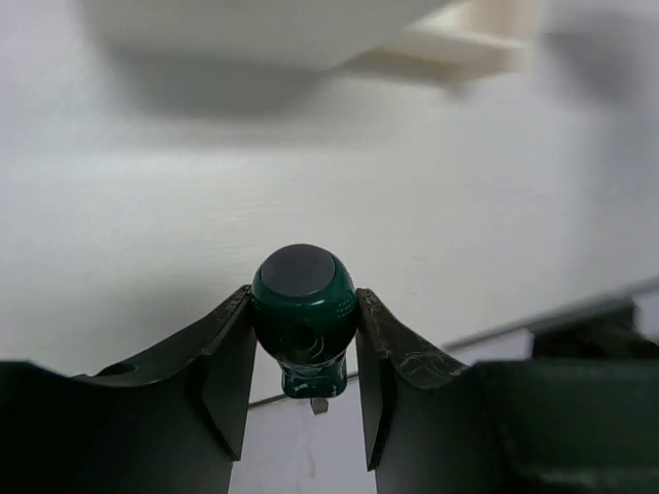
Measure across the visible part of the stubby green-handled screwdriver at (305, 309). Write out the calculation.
True span ≈ 5.7 cm
Edges: (305, 244), (305, 397)
Span in the image = 397 - 244 = 153 px
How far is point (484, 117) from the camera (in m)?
0.400
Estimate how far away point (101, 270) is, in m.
0.289
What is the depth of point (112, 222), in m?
0.287
